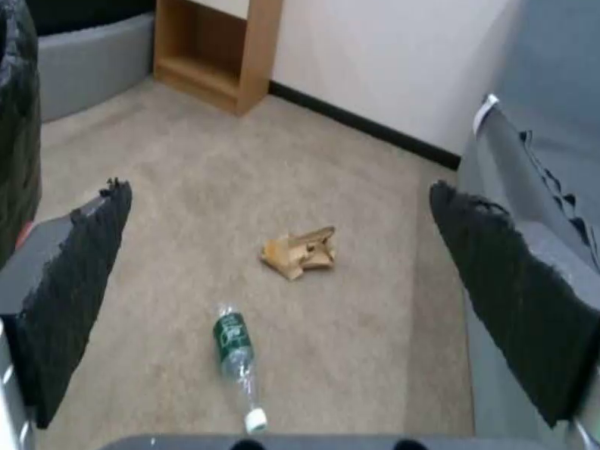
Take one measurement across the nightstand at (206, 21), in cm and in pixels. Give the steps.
Real size ≈ 48.8 cm
Edges: (156, 14), (277, 31)
Apparent size = √((277 − 156)² + (31 − 14)²) = 122 px
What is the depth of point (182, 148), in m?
1.168
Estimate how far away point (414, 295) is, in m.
0.882
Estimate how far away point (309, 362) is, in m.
0.683
